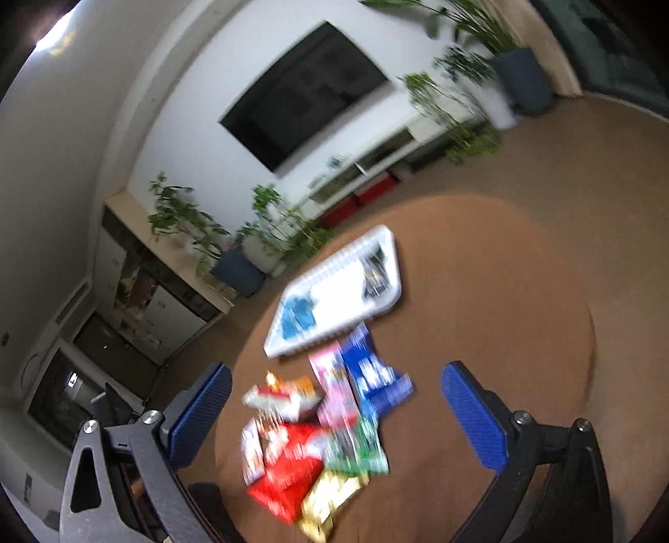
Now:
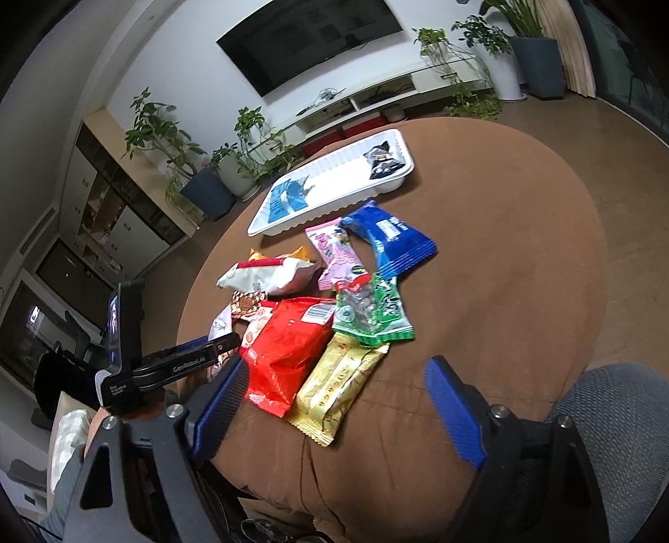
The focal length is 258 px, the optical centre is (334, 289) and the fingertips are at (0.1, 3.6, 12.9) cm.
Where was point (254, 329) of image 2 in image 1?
[274, 450]
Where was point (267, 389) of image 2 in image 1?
[281, 503]
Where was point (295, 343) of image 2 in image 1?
[301, 472]
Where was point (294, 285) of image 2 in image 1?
[301, 417]
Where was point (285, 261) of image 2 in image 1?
[292, 397]
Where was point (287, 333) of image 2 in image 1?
[294, 463]
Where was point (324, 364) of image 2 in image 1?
[322, 482]
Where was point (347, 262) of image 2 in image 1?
[339, 399]
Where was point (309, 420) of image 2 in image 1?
[310, 526]
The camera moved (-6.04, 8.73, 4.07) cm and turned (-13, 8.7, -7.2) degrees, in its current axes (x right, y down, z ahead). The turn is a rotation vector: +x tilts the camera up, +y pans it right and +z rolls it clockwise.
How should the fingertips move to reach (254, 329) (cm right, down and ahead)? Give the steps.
Same point in image 1: (274, 450)
Lens distortion: too large to triangulate
Depth by eye ≈ 26.5 cm
Right of the camera ≈ -8.7 cm
Down from the camera ≈ 4.2 cm
From the fingertips = (right, down, depth) − fingertips = (-8.7, 4.2, 26.5) − (0.1, 3.6, 12.9) = (-8.8, 0.6, 13.6) cm
Between the fingers? no
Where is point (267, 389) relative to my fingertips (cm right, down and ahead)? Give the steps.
Same point in image 1: (281, 503)
Lens distortion: too large to triangulate
Depth by eye ≈ 18.6 cm
Right of the camera ≈ -5.2 cm
Down from the camera ≈ 7.8 cm
From the fingertips = (right, down, depth) − fingertips = (-5.2, 7.8, 18.6) − (0.1, 3.6, 12.9) = (-5.3, 4.2, 5.7) cm
Between the fingers? no
